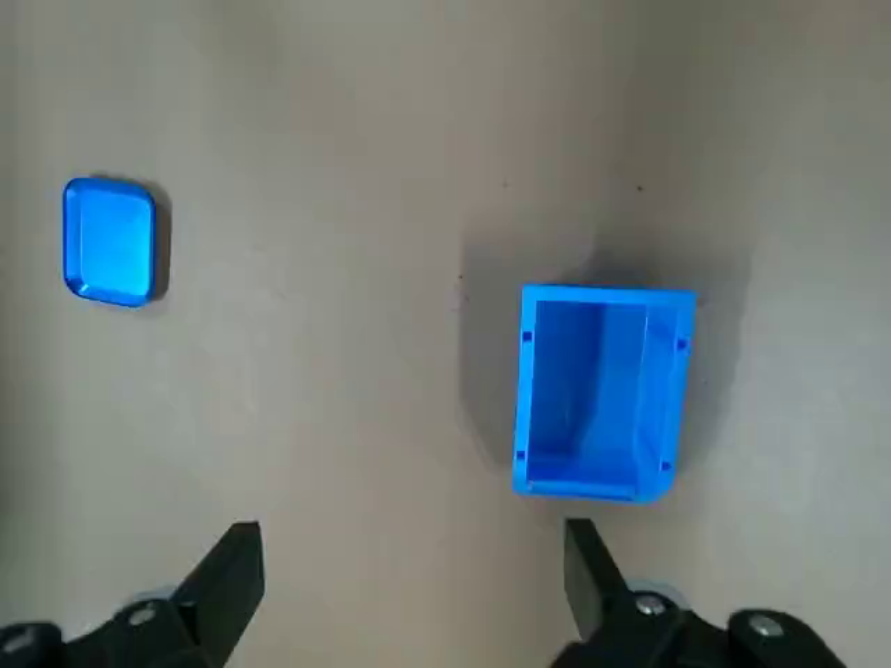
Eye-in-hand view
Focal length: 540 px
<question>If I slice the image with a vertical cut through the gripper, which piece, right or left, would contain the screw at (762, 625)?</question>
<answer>right</answer>
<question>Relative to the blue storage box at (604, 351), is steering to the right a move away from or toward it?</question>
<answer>toward</answer>
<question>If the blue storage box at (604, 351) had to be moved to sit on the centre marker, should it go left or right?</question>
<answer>left</answer>
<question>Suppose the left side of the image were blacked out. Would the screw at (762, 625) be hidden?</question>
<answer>no</answer>
